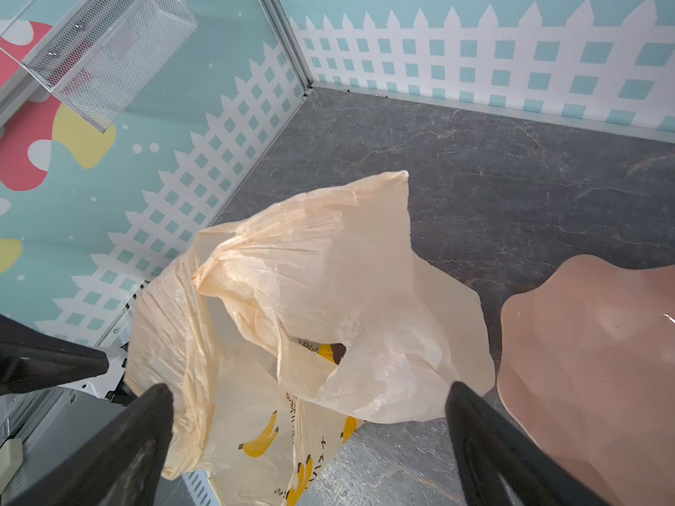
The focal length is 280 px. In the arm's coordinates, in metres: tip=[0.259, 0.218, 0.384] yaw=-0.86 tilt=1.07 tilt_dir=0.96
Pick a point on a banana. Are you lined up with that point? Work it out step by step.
Banana: pixel (255, 447)
Going straight down, the gripper lands at: (419, 427)
Gap right in the image ≈ -0.146 m
Gap up in the image ≈ -0.019 m
Image right, in the arm's axes = (cos(yaw), sin(yaw)) = (cos(-0.86), sin(-0.86)) = (0.652, -0.758)
Image up, in the arm's axes = (-sin(yaw), cos(yaw)) = (0.758, 0.652)
Move = gap right * image right + gap up * image up = -0.146 * (0.652, -0.758) + (-0.019) * (0.758, 0.652) = (-0.110, 0.098) m
New position = tip + move = (0.259, 0.218) + (-0.110, 0.098) = (0.149, 0.316) m
Length of the move = sqrt((-0.110)^2 + 0.098^2) = 0.147 m
Lined up (within 0.02 m)? 0.147 >= 0.02, so no
